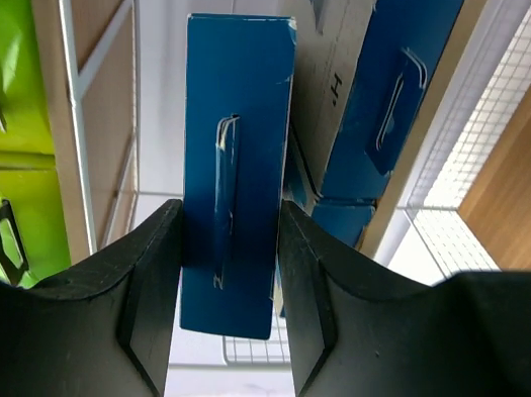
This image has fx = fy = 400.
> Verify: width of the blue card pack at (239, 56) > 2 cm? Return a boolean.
true
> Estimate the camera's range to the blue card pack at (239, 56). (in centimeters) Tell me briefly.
Looking through the camera, the blue card pack at (239, 56) is about 12 cm away.
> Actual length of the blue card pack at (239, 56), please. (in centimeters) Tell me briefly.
At its longest, the blue card pack at (239, 56) measures roughly 10 cm.
